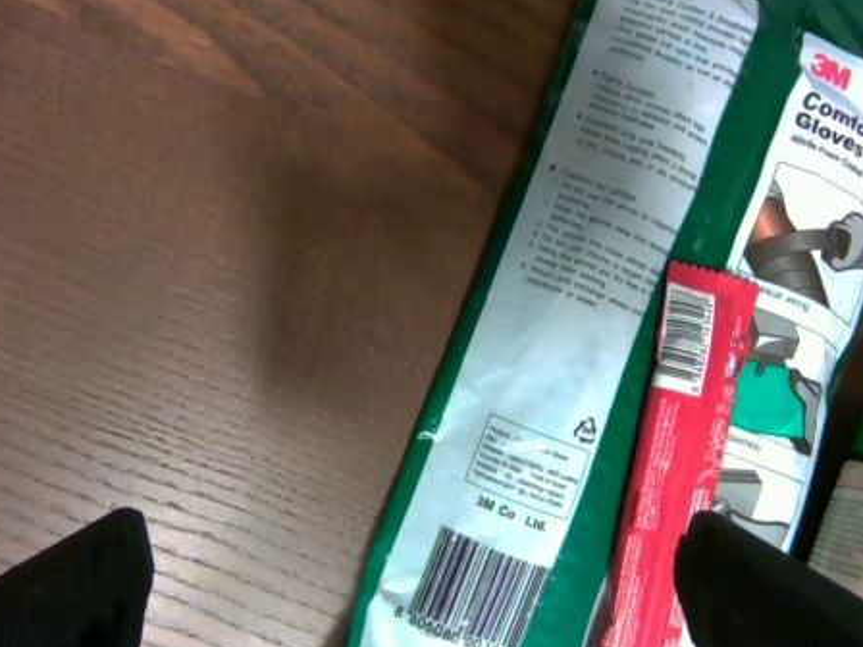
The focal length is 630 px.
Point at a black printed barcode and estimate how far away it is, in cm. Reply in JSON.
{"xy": [478, 590], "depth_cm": 19.2}
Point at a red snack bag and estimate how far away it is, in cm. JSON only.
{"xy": [709, 297], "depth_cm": 19.6}
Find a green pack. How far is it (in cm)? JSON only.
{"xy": [744, 114], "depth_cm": 20.0}
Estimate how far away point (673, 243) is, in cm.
19.6
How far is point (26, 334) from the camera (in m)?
0.186
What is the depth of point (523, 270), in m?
0.193
